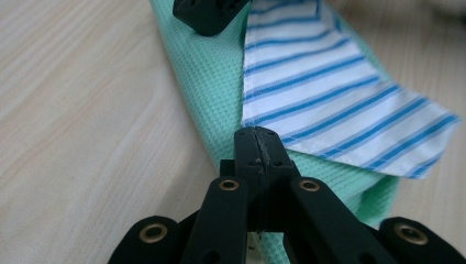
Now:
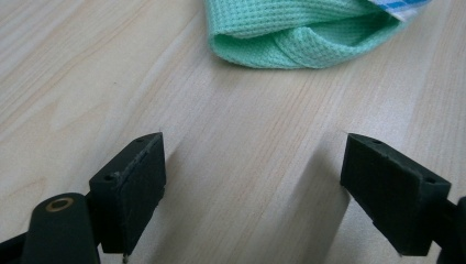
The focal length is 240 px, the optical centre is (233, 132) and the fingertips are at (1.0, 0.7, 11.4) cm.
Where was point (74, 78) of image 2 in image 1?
[27, 176]
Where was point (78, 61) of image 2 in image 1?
[31, 156]
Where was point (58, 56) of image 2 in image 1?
[8, 152]
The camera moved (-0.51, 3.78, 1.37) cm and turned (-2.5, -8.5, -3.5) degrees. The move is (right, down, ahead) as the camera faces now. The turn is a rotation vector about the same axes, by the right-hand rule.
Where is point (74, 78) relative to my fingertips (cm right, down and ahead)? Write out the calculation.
In image 1: (27, 176)
Lens distortion: small
Corrected for the turn = (27, 176) rotated by (2.5, 8.5, 3.5) degrees = (81, 151)
Disparity in y = 151 − 78 = 73 px
Pixels from centre = 151 − 132 = 19 px
Depth = (focal length × move down − pixels from centre × move ahead) ÷ disparity = (240 × 3.78 − 19 × 1.37) ÷ 73 = (907.2 − 26.03) ÷ 73 = 881.17 ÷ 73 = 12.1 cm
Right of the camera = (x − centre x) × depth ÷ focal length = (74 − 233) × 12.1 ÷ 240 = -8.0 cm
Down from the camera = (y − centre y) × depth ÷ focal length = (78 − 132) × 12.1 ÷ 240 = -2.7 cm
From the fingertips = (right, down, depth) − fingertips = (-8.0, -2.7, 12.1) − (1.0, 0.7, 11.4) = (-9.0, -3.4, 0.7) cm
Between the fingers? no
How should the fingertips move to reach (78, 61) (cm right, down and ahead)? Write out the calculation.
In image 1: (31, 156)
Lens distortion: small
Corrected for the turn = (31, 156) rotated by (2.5, 8.5, 3.5) degrees = (85, 133)
Disparity in y = 133 − 61 = 72 px
Pixels from centre = 133 − 132 = 1 px
Depth = (focal length × move down − pixels from centre × move ahead) ÷ disparity = (240 × 3.78 − 1 × 1.37) ÷ 72 = (907.2 − 1.37) ÷ 72 = 905.83 ÷ 72 = 12.6 cm
Right of the camera = (x − centre x) × depth ÷ focal length = (78 − 233) × 12.6 ÷ 240 = -8.1 cm
Down from the camera = (y − centre y) × depth ÷ focal length = (61 − 132) × 12.6 ÷ 240 = -3.7 cm
From the fingertips = (right, down, depth) − fingertips = (-8.1, -3.7, 12.6) − (1.0, 0.7, 11.4) = (-9.1, -4.4, 1.2) cm
Between the fingers? no
